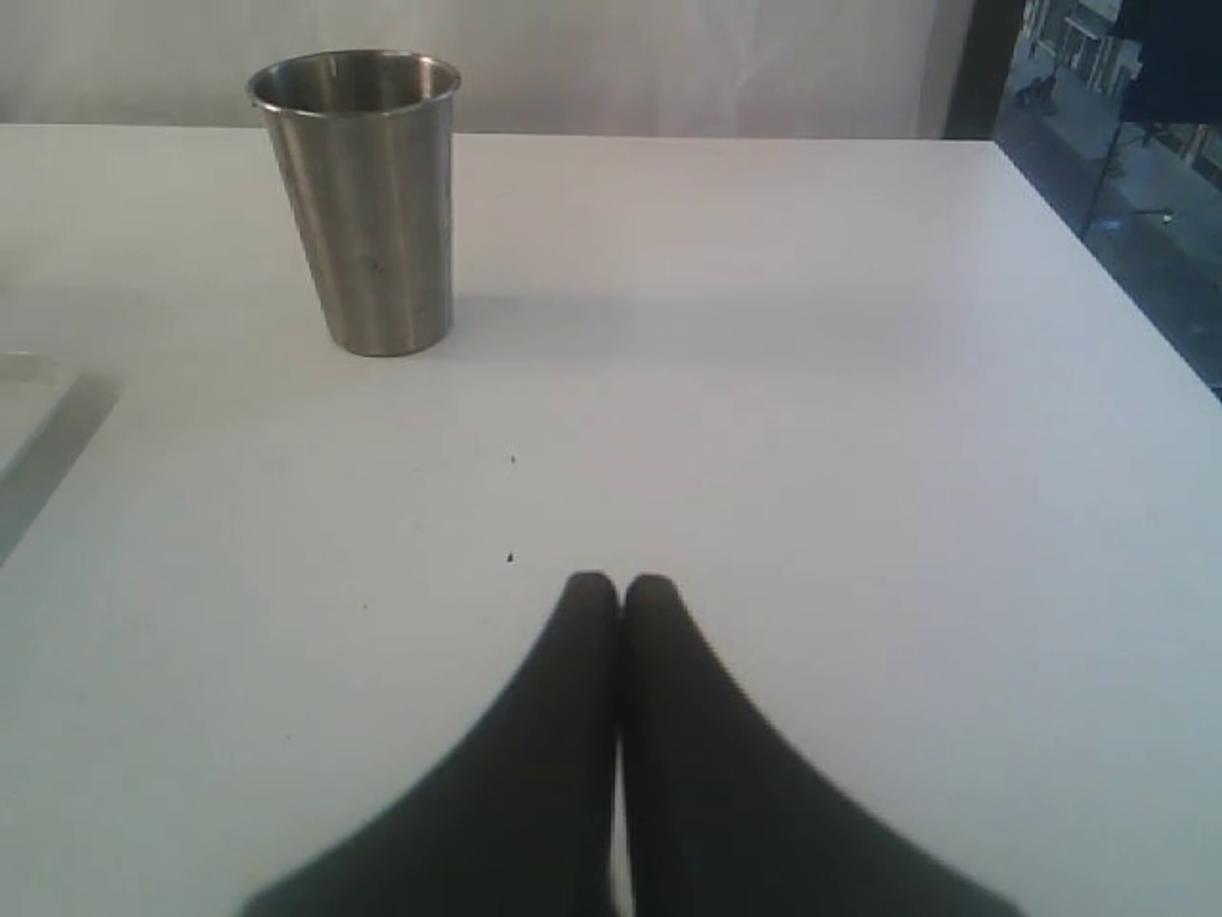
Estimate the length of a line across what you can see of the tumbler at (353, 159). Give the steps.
Actual size ≈ 14.0 cm
Endpoints: (353, 50), (353, 352)
Size in pixels = 352 - 50 = 302 px
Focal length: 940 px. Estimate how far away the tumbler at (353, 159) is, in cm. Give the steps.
Depth = focal length × actual size / size in pixels = 940 × 14.0 / 302 = 43.6 cm
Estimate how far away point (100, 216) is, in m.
0.597
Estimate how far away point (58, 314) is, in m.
0.496
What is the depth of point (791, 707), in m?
0.292
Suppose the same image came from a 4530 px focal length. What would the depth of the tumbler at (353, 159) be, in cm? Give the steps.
Depth = focal length × actual size / size in pixels = 4530 × 14.0 / 302 = 210.0 cm
